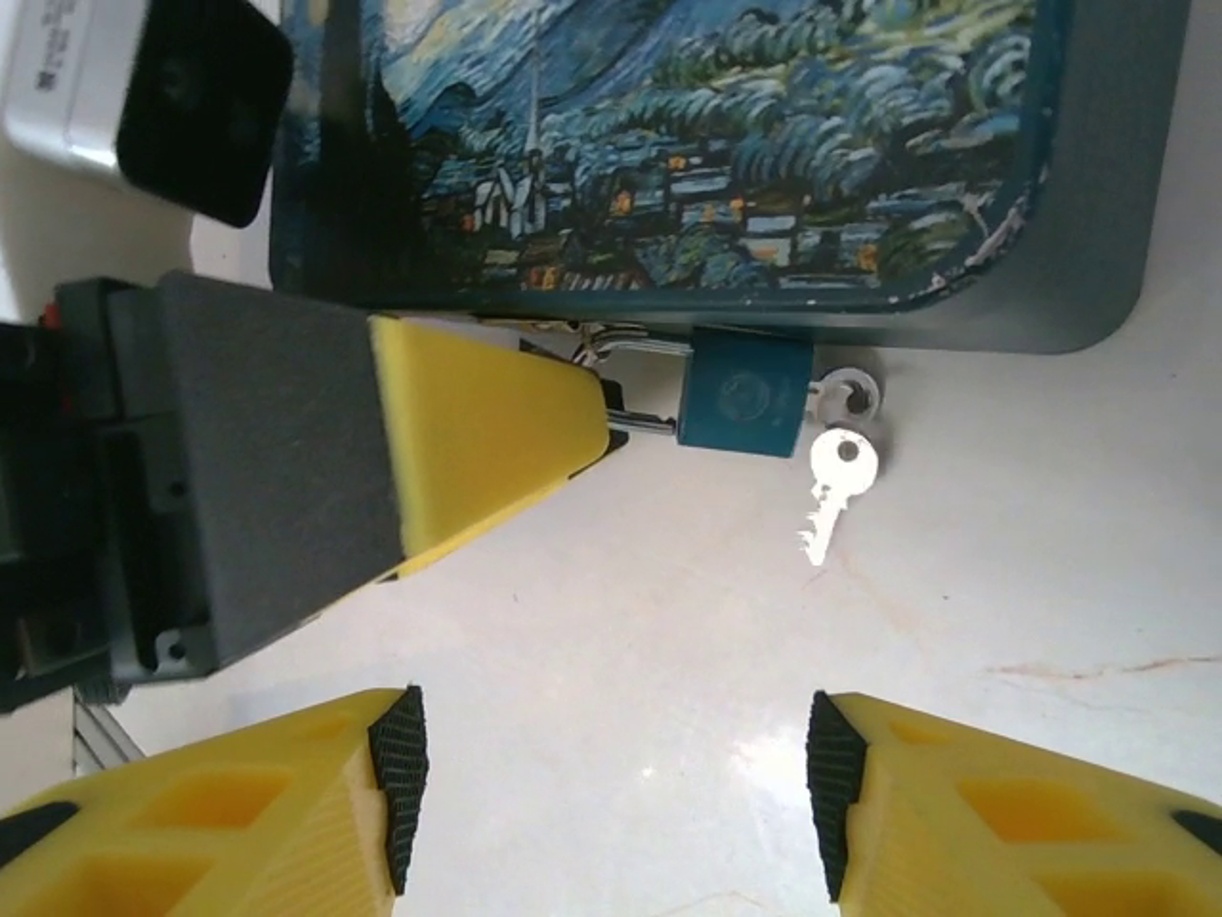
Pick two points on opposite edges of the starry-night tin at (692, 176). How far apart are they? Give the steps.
Actual span ≈ 17.1 cm
Endpoints: (275, 176), (1159, 176)
Span in the image = 1159 − 275 = 884 px
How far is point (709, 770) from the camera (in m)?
0.187
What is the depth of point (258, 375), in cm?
10.7
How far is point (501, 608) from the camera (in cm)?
24.2
